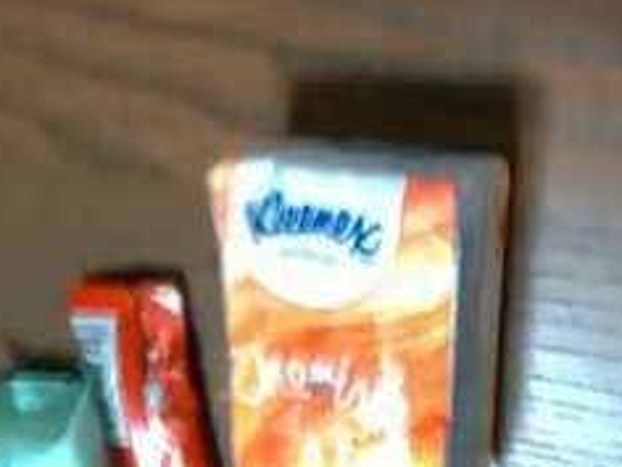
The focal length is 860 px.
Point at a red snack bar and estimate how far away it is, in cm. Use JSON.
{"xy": [127, 312], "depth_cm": 20.6}
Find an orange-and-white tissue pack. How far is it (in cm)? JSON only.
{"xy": [362, 244], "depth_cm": 15.1}
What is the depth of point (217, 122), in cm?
18.7
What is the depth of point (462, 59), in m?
0.162
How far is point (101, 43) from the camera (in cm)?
19.1
